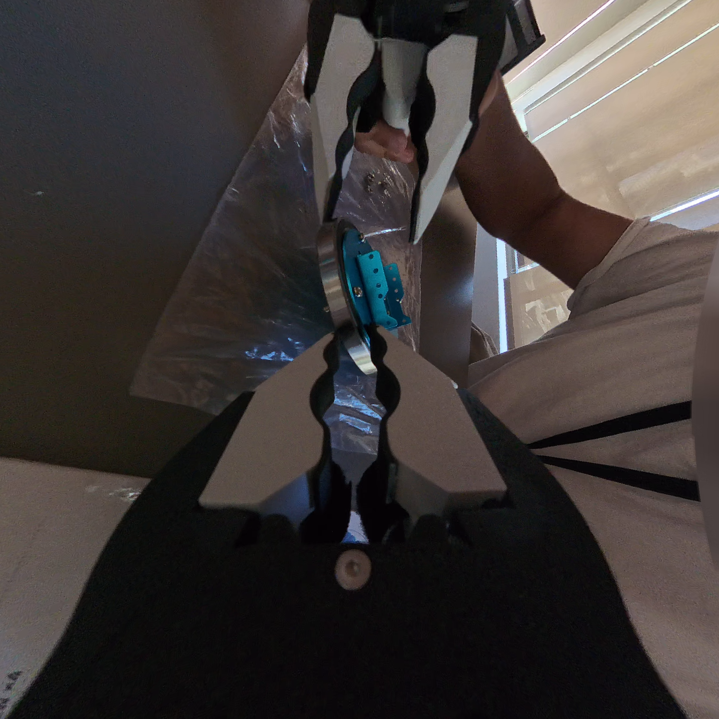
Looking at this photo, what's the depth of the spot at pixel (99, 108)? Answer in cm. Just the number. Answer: 11.7
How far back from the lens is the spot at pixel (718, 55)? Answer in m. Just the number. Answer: 2.494
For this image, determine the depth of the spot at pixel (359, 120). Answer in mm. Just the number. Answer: 204
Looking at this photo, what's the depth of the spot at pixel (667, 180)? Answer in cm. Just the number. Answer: 227.5
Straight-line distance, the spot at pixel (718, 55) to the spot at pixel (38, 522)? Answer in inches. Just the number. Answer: 183.3
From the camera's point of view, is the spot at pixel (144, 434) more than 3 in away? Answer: yep
